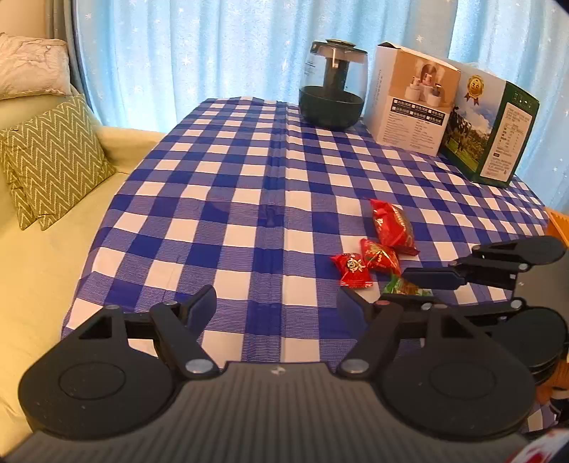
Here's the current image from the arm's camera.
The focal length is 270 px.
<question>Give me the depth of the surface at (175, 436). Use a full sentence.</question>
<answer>The image puts the surface at (175, 436) at a depth of 0.036 m.</answer>
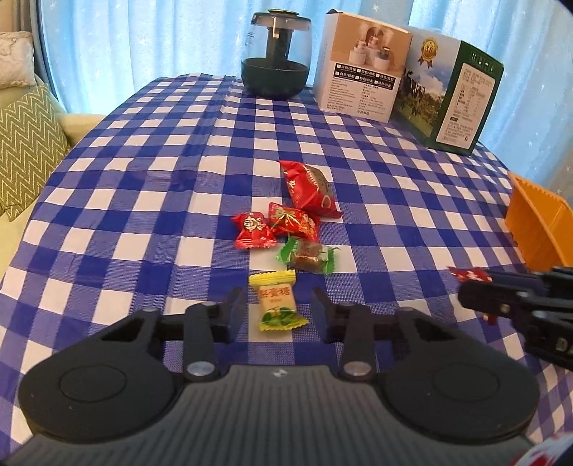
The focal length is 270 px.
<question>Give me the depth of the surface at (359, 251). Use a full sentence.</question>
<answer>The image puts the surface at (359, 251) at a depth of 0.218 m.</answer>
